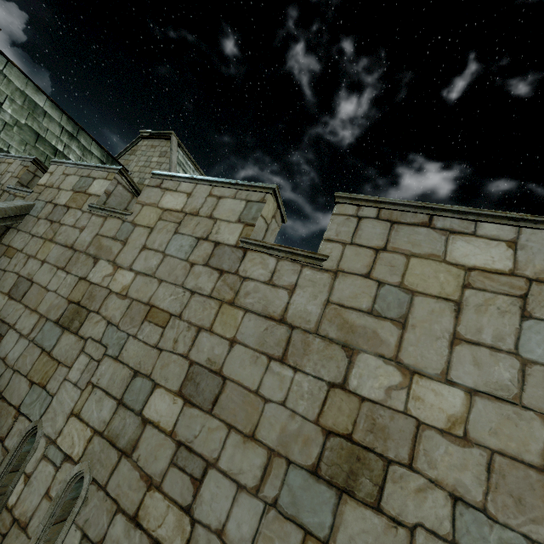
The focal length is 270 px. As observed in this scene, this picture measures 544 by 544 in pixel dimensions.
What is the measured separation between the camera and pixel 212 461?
249 cm

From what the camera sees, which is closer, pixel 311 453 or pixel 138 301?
pixel 311 453

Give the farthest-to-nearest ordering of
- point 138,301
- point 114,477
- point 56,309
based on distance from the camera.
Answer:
1. point 56,309
2. point 138,301
3. point 114,477

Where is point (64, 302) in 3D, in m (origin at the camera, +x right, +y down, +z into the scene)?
(-3.06, 0.44, 4.00)

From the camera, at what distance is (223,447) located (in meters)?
2.51

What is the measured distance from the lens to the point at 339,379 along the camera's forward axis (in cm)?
244

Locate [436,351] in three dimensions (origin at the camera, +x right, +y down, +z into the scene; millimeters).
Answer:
(1388, 671, 2295)

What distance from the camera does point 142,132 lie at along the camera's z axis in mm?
15188

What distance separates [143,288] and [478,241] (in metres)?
3.85

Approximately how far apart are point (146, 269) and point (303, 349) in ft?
8.01

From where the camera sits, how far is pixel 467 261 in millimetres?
2506

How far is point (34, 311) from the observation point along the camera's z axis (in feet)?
13.5

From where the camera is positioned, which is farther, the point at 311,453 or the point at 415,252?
the point at 415,252

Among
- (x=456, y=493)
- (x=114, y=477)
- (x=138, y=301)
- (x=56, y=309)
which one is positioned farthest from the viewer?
(x=56, y=309)

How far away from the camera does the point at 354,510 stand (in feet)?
6.70

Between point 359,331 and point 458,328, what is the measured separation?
2.66 ft

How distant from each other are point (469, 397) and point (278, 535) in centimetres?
184

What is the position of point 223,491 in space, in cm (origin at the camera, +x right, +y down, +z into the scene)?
(-43, 192, 237)

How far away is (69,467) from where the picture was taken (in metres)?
2.90

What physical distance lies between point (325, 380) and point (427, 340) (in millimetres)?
958

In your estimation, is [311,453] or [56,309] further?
[56,309]

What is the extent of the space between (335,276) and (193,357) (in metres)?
1.77

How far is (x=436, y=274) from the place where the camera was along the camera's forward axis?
8.35ft
